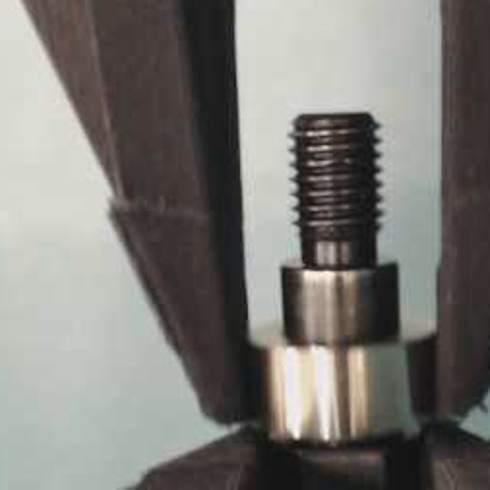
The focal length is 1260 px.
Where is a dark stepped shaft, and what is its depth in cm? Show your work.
Position in the image: (334, 144)
Edges: (333, 115), (341, 268)
Span in pixels = √((341 - 333)² + (268 - 115)²) = 153 px
True span ≈ 1.8 cm
Distance from the camera = focal length × true span / span in pixels = 1260 × 1.8 / 153 = 14.8 cm
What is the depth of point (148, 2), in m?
0.116
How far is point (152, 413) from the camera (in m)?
0.273
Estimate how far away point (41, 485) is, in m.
0.268
